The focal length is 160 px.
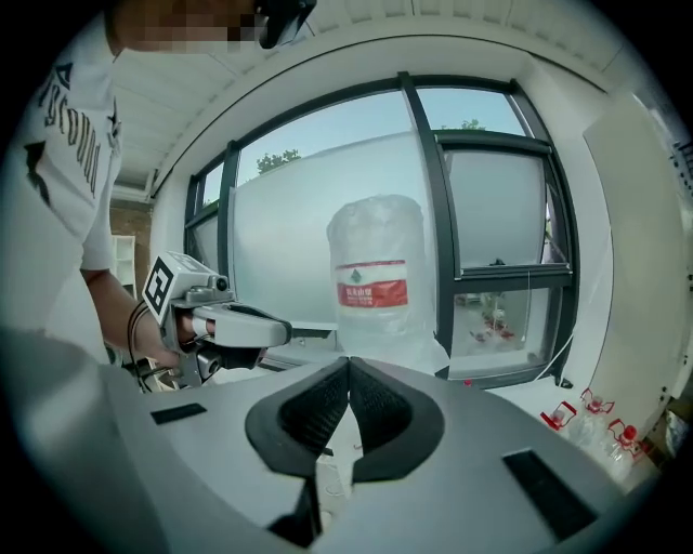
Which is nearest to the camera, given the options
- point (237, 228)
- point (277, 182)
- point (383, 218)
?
point (383, 218)

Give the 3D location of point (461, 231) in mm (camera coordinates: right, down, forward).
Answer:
(642, -269, 812)

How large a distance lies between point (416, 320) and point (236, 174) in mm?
1948

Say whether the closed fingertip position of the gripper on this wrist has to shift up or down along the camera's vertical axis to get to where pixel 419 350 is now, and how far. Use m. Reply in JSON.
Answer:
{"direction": "down", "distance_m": 0.114}

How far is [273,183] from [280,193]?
140mm

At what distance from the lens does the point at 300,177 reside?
1.048m

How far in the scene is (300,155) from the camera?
1052 mm

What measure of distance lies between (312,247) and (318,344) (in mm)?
741

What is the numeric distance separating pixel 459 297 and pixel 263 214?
1.519 m

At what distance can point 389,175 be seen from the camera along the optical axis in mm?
873

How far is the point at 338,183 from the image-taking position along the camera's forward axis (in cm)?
96.7

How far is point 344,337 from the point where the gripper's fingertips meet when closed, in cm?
35.8

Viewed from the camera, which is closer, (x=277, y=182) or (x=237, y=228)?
(x=277, y=182)

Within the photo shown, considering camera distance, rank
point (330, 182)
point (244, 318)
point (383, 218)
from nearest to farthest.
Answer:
point (244, 318), point (383, 218), point (330, 182)

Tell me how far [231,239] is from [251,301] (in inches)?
23.94

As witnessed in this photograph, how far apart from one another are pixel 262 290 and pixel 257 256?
278 mm

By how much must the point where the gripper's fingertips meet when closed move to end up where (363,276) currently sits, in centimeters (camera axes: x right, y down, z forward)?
(3.7, -5.6, 25.1)

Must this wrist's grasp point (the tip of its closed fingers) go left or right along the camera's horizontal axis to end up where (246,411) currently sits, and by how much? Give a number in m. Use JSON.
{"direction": "left", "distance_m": 0.027}

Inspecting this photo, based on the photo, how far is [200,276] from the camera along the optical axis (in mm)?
169

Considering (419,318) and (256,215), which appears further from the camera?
(256,215)

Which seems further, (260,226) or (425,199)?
(260,226)

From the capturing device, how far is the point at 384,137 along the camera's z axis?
0.851 meters

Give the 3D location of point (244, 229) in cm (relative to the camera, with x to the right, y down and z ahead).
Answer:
(-92.3, -42.0, 125.6)

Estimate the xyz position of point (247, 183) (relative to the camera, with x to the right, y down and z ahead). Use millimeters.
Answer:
(-933, -864, 1227)

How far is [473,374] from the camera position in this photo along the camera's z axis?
83.7 cm

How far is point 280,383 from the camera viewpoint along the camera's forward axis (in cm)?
6.5

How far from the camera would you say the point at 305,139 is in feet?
3.385
